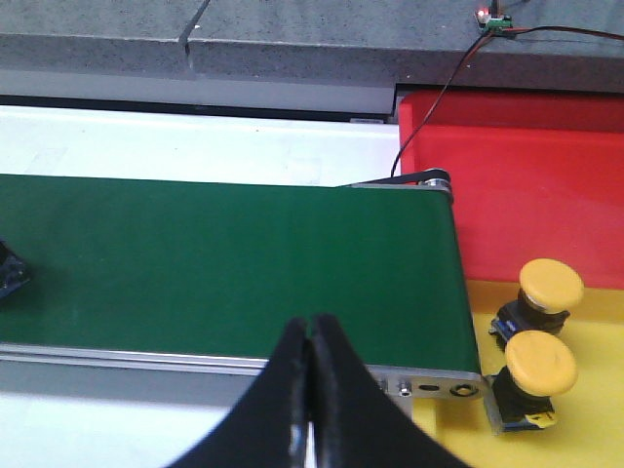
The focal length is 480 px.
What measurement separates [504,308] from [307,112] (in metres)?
0.32

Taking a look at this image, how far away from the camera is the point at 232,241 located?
34.1cm

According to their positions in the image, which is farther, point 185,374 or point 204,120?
point 204,120

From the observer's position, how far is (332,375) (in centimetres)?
8.4

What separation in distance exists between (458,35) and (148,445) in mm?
453

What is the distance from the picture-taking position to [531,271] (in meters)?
0.31

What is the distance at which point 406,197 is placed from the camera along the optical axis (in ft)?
1.20

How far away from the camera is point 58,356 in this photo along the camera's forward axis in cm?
29.2

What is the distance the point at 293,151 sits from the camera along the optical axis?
0.52 m

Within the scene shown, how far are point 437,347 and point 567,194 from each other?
0.27 m

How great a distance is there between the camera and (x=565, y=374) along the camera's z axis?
0.26 metres

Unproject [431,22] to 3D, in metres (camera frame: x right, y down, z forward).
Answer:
(0.128, -0.209, 0.507)

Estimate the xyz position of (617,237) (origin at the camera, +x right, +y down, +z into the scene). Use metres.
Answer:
(0.269, 0.013, 0.423)

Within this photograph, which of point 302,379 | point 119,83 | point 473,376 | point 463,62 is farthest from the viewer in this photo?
point 119,83

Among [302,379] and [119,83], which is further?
[119,83]

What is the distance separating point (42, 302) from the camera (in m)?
0.31

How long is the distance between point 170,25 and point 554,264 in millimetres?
429

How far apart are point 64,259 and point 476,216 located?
1.121 feet

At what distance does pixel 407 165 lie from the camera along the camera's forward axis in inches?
17.63

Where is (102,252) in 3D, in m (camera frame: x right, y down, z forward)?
(-0.143, 0.021, 0.335)

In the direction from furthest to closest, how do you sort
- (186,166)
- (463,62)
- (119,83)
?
(119,83)
(186,166)
(463,62)

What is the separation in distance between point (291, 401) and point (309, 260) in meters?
0.25

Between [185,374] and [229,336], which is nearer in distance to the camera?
[229,336]
